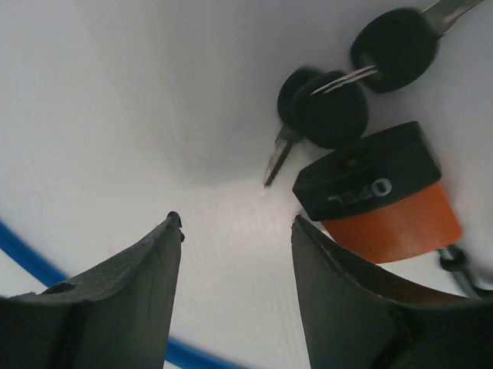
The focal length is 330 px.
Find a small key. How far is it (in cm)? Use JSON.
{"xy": [320, 103], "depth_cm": 10.9}
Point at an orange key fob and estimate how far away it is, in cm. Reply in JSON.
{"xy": [368, 190], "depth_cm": 10.8}
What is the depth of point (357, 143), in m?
0.11
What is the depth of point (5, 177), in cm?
22.3
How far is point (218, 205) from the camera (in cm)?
16.4
